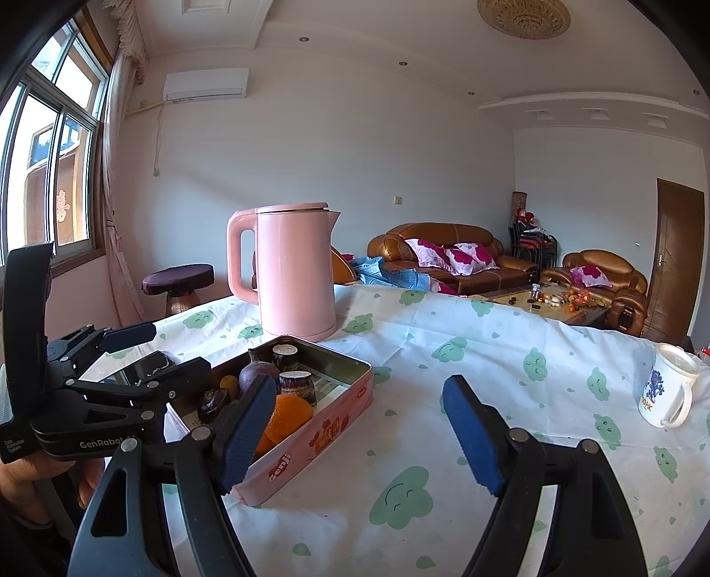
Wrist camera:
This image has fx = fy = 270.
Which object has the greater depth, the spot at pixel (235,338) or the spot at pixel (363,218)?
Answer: the spot at pixel (363,218)
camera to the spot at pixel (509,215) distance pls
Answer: 3.91 meters
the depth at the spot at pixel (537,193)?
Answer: 3.47 meters
